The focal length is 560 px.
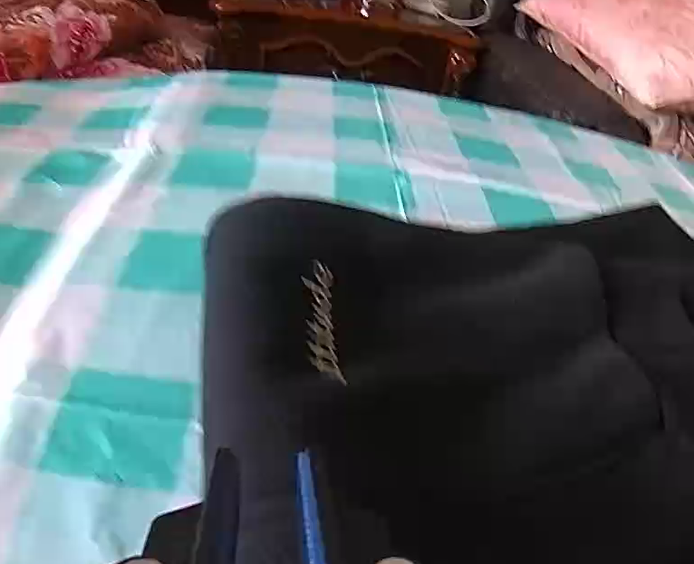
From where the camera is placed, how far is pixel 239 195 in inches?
14.47

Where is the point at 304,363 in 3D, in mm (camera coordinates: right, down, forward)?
(-15, 28, 193)

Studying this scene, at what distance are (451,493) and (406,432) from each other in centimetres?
2.6

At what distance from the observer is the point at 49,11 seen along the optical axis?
2.730 feet

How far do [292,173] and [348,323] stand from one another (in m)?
0.212

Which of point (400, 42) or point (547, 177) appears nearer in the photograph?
point (547, 177)

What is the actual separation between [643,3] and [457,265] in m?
0.930

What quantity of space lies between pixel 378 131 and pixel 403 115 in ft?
0.212

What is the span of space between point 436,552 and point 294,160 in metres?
0.328

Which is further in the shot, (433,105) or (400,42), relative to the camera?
(400,42)

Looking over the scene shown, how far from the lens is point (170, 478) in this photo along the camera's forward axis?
0.196 metres

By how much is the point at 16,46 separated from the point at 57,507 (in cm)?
80.0

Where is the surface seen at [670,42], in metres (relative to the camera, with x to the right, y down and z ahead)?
(0.558, -0.410, 0.771)

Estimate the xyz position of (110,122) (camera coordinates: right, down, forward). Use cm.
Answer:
(-20.8, -14.8, 46.1)

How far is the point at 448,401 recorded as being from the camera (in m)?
0.198

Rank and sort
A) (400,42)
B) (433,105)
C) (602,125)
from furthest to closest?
(400,42) → (602,125) → (433,105)

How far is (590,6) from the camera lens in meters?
0.924

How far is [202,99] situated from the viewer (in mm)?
512

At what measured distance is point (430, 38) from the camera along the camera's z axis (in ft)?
3.671

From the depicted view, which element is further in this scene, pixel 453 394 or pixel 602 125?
pixel 602 125

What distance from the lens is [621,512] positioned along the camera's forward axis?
17.0 cm

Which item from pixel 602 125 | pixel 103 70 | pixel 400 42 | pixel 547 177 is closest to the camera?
pixel 547 177

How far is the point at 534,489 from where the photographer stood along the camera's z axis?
0.573 ft
